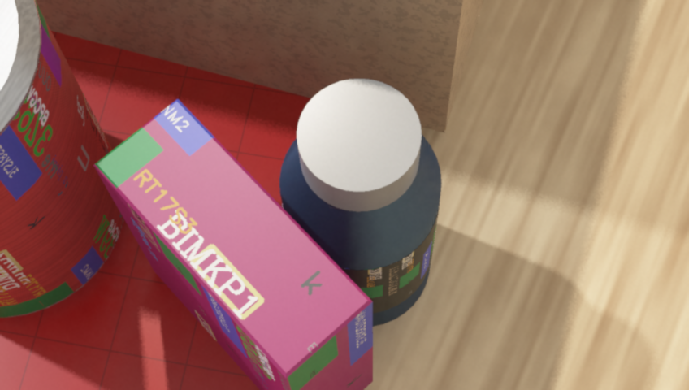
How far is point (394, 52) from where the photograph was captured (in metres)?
0.34

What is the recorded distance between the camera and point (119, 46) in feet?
1.28

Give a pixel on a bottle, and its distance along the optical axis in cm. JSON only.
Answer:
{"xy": [366, 190], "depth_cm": 26.6}

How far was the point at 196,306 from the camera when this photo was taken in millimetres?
324

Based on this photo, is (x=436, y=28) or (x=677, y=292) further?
(x=677, y=292)

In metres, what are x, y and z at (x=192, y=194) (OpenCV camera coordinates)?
(-0.037, 0.000, 0.277)

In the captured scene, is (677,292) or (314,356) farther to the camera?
(677,292)

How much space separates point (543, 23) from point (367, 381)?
141mm

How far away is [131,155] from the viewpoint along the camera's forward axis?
28.2 centimetres

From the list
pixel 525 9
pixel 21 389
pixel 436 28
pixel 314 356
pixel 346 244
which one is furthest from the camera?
pixel 525 9

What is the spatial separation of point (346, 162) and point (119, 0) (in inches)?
5.01

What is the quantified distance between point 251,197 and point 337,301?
34 millimetres

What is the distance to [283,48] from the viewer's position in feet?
1.17

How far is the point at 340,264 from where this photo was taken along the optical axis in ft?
0.98

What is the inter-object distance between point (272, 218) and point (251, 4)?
0.09 m

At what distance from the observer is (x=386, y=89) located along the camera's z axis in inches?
10.85

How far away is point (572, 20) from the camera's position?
0.39m

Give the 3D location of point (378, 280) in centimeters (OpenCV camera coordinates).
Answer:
(0.9, 2.4, 30.9)
